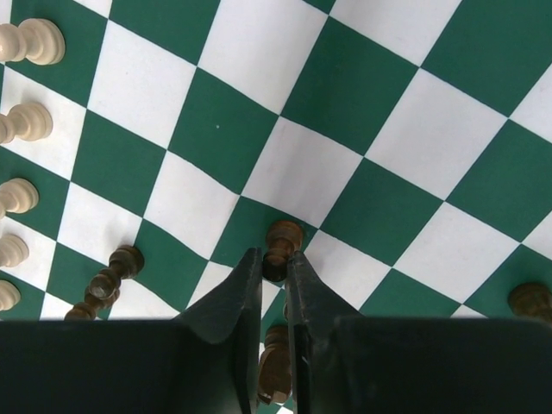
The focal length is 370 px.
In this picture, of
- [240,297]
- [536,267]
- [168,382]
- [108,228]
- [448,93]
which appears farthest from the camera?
[108,228]

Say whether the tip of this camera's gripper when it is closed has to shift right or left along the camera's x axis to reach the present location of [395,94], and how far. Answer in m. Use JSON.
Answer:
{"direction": "right", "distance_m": 0.044}

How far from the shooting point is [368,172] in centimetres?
14.7

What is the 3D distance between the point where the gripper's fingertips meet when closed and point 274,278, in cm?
1.0

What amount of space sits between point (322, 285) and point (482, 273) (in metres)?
0.095

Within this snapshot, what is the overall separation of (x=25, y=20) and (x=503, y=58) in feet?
0.574

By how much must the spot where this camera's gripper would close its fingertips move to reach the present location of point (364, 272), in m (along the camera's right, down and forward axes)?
(0.041, 0.009, 0.017)

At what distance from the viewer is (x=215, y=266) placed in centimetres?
17.7

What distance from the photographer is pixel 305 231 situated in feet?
0.533

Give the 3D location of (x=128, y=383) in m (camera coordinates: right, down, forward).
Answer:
(-0.012, 0.015, 0.031)

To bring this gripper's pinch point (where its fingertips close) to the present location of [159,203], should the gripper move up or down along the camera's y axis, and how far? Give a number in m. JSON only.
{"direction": "up", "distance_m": 0.022}

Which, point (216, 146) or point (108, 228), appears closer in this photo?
point (216, 146)

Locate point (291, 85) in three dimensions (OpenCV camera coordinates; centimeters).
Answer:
(0.6, -4.5, 13.8)

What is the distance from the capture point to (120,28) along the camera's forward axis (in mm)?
140

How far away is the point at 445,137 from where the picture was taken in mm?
137

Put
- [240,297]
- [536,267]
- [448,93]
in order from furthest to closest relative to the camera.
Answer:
[536,267] → [448,93] → [240,297]

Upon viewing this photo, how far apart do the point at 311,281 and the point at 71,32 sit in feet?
0.430

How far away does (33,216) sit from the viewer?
0.604 feet

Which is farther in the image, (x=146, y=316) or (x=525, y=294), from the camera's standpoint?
(x=146, y=316)

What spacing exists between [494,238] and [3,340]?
0.163 meters

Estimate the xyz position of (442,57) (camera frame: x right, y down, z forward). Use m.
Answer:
(0.057, -0.051, 0.127)

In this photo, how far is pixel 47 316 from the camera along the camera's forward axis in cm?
21.2

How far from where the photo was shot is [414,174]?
0.145 m

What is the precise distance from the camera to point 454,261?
6.19 inches

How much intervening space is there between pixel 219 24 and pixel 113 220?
10.1cm

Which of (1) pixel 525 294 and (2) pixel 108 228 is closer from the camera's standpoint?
(1) pixel 525 294
